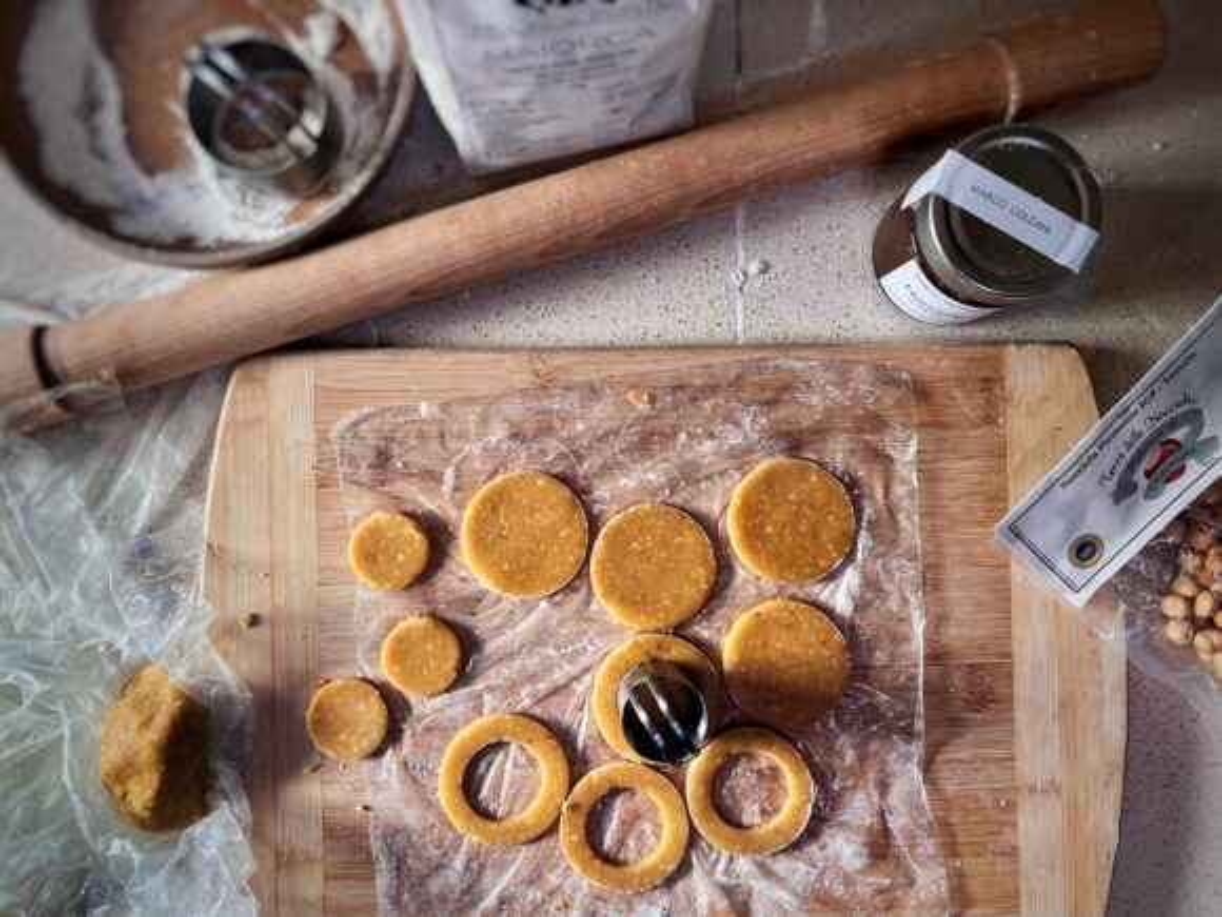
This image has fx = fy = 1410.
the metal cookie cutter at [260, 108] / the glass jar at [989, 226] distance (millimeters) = 285
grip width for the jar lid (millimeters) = 71
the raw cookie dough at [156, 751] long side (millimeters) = 64
